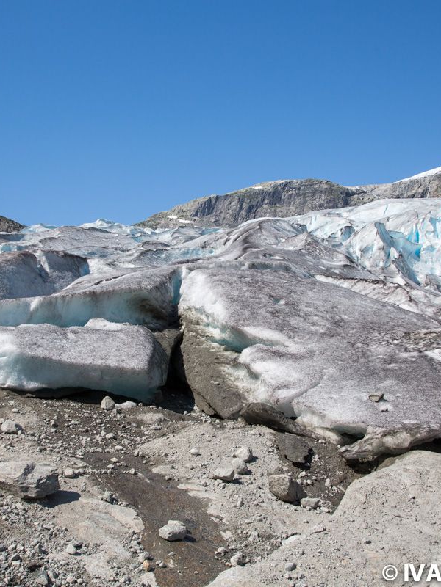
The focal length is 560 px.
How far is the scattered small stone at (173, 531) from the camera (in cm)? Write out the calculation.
Edge pixels: (158, 531), (187, 531)
Actual span ≈ 25.1 cm
Span in the image = 187 − 158 = 29 px
Distance = focal length × actual span / span in the image = 560 × 25.1 / 29 = 484.7 cm
